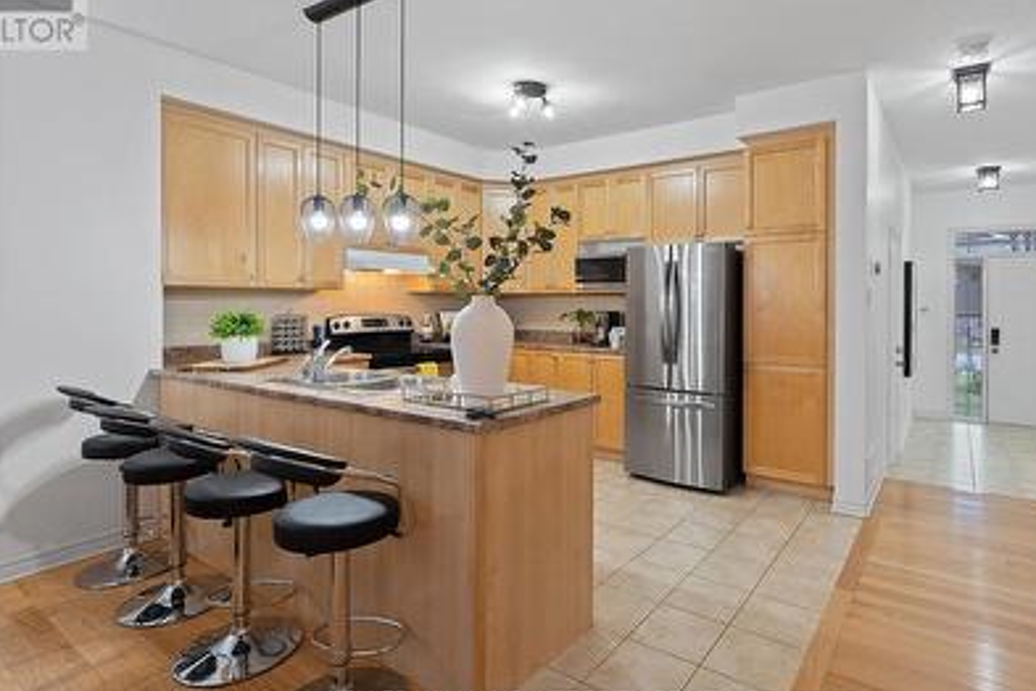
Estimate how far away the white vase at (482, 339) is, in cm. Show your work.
Endpoints: (482, 294), (482, 396)
True size ≈ 39.3 cm
Size in the image = 396 - 294 = 102 px
Focal length ≈ 570 px
Distance from the camera = focal length × true size / size in the image = 570 × 39.3 / 102 = 219.6 cm
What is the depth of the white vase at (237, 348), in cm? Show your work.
Endpoints: (219, 350), (259, 350)
True size ≈ 24.2 cm
Size in the image = 259 - 219 = 40 px
Distance from the camera = focal length × true size / size in the image = 570 × 24.2 / 40 = 344.9 cm
